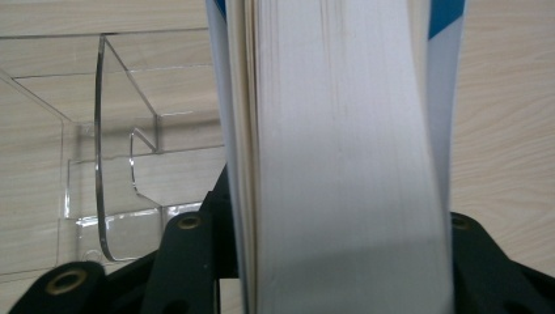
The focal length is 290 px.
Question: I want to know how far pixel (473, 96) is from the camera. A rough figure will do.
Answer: ~362 mm

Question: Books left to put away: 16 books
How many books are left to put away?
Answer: 16 books

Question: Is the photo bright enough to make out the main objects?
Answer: Yes, the lighting is bright enough to see the main objects clearly.

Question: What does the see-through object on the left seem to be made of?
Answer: Clear plastic or acrylic

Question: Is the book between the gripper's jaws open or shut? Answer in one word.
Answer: Shut

